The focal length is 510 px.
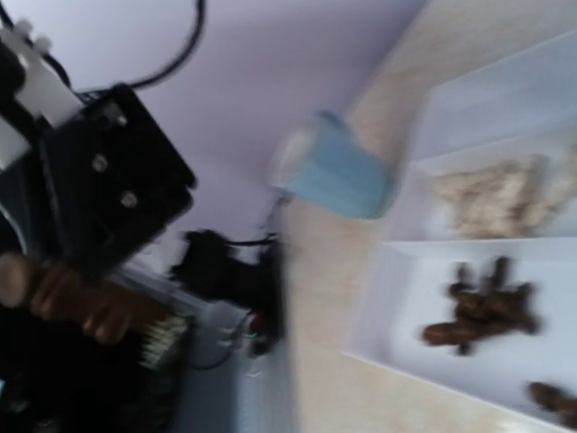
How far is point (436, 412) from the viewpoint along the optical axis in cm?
34.3

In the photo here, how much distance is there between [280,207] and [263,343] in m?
0.285

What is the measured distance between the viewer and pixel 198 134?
81.1 centimetres

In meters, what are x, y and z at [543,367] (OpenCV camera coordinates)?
(0.151, 0.090, 0.275)

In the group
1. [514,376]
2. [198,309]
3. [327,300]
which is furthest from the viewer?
[198,309]

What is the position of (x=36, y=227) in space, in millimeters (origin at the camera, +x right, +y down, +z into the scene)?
(-94, 4, 177)

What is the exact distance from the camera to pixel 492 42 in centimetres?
48.2

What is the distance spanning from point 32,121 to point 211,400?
24.27 inches

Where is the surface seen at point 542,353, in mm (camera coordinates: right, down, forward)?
(153, 82, 280)

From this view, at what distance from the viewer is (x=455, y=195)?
1.347 ft

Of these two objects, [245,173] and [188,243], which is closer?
[188,243]

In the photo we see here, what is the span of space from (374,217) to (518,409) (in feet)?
0.968

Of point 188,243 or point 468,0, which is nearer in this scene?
point 468,0

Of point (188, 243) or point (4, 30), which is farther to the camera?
point (188, 243)

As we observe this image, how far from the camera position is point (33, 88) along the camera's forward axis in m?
0.229

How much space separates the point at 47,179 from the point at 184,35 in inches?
22.56

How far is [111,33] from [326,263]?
0.452 meters

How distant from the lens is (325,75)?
0.763 m

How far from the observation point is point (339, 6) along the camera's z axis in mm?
702

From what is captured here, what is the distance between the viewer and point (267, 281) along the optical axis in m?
0.716

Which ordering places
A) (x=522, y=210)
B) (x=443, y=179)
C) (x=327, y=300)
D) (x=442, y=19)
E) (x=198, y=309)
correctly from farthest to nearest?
(x=198, y=309), (x=442, y=19), (x=327, y=300), (x=443, y=179), (x=522, y=210)

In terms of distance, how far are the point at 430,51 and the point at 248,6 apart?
0.882 feet

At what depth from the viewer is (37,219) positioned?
183 mm
